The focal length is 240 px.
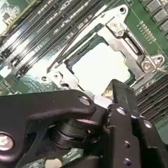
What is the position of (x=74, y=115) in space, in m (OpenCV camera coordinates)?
(-0.004, 0.014, 0.106)

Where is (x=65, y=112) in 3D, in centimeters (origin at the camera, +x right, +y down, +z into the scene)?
(-0.8, 1.2, 10.1)

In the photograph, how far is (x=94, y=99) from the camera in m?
0.135

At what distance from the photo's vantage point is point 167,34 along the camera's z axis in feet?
0.706

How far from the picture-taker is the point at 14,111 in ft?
0.281

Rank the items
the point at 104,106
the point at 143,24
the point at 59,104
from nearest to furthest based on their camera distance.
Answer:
the point at 59,104
the point at 104,106
the point at 143,24

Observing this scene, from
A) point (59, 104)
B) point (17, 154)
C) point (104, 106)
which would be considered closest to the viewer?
point (17, 154)

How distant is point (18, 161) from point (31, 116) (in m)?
0.020

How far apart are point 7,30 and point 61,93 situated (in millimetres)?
136

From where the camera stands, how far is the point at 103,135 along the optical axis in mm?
101

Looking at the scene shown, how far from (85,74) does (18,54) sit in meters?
0.063

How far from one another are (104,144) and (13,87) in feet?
0.571

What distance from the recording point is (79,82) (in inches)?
9.20

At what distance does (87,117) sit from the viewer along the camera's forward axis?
0.365 feet

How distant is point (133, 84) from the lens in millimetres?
237

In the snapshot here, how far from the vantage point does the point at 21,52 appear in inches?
9.01

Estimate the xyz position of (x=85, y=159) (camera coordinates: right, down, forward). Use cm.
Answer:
(0.0, 2.7, 8.4)

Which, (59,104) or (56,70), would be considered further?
(56,70)

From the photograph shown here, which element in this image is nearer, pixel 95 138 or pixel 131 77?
pixel 95 138

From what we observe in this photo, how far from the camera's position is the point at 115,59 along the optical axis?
22.3 centimetres

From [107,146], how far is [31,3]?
0.163 m

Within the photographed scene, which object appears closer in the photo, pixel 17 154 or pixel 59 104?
pixel 17 154
